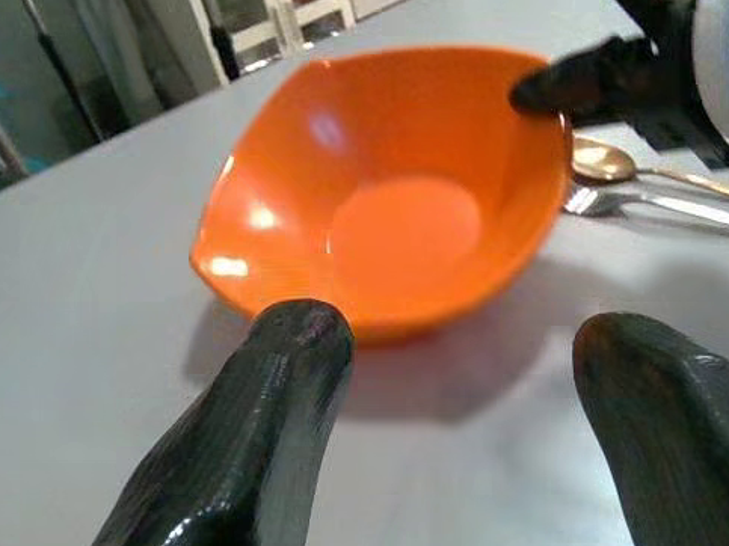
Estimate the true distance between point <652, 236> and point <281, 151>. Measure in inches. 8.2 in.
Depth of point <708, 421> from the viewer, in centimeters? 6.2 cm.
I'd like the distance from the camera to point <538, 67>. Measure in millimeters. 305 mm.
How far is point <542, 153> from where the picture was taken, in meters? 0.292 m.
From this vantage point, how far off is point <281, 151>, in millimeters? 358 mm.
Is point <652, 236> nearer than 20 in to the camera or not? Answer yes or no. Yes.
